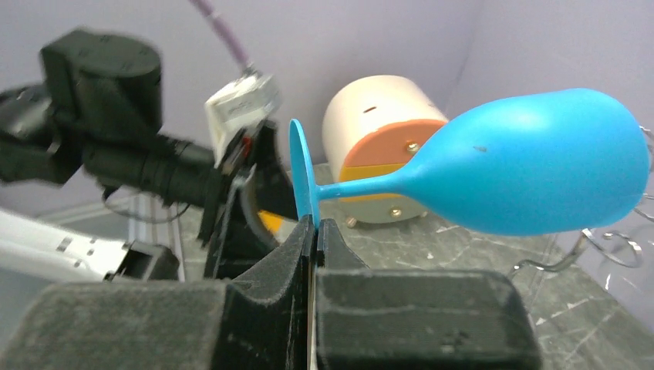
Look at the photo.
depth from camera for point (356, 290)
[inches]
1.3 inches
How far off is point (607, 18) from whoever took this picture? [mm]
536 millimeters
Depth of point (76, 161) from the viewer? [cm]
27.9 centimeters
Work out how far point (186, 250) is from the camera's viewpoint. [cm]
62.1 centimeters
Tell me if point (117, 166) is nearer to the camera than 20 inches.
yep
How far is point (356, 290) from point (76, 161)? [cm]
33.0 centimeters
